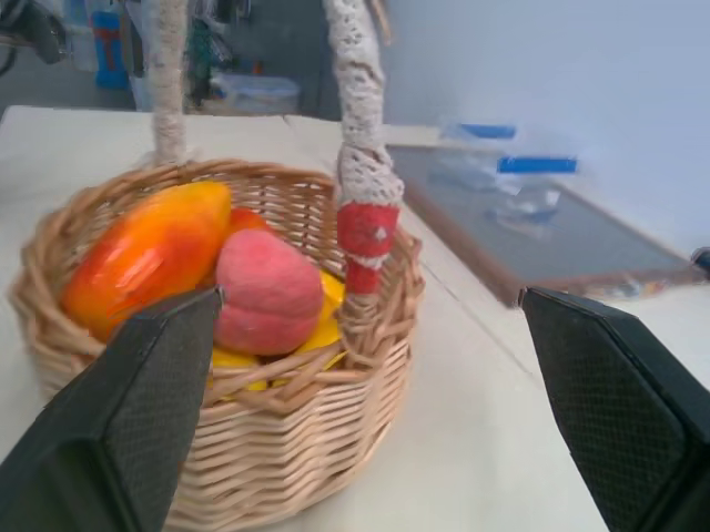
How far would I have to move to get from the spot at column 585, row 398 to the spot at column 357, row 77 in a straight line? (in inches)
Approx. 3.9 in.
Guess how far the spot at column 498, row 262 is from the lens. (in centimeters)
Approx. 43.9 cm.
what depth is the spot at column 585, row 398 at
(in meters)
Approx. 0.075 m.
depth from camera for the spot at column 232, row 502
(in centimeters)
Approx. 16.8 cm.
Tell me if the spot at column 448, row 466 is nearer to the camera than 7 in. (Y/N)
N.
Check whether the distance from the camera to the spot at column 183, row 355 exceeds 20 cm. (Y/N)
N.
